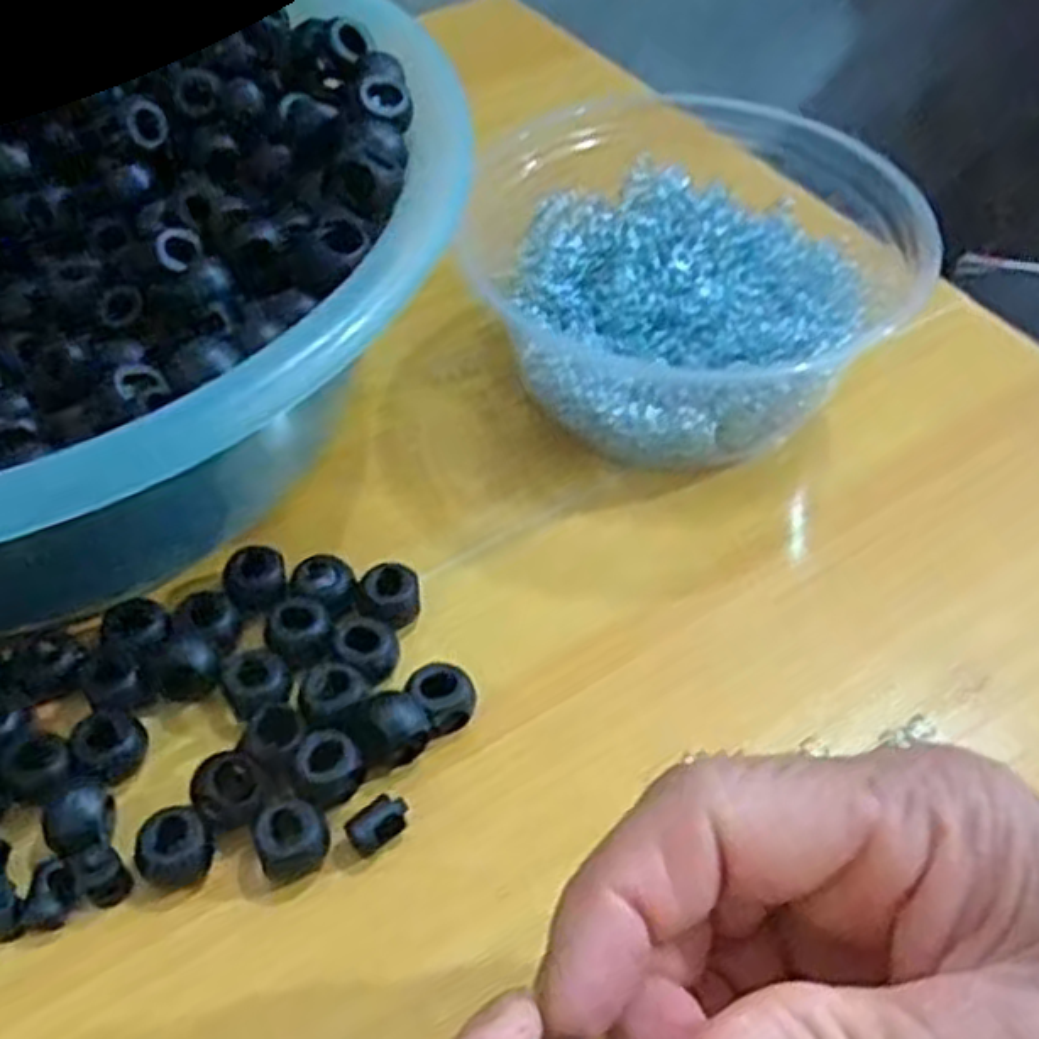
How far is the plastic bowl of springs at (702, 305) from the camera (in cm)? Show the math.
Edge pixels: (458, 255), (943, 255)
True span ≈ 15.4 cm
Span in pixels = 943 − 458 = 485 px
Focal length ≈ 1110 px
Distance = focal length × true span ÷ span in pixels = 1110 × 15.4 ÷ 485 = 35.2 cm
